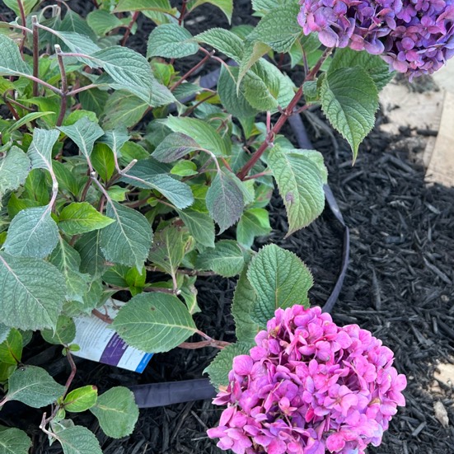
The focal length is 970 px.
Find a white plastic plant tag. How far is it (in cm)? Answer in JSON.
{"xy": [107, 342], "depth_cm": 107.7}
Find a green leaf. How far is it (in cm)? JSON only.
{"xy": [349, 103], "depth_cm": 91.4}
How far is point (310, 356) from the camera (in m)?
0.859
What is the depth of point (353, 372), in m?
0.856
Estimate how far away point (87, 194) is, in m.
0.983
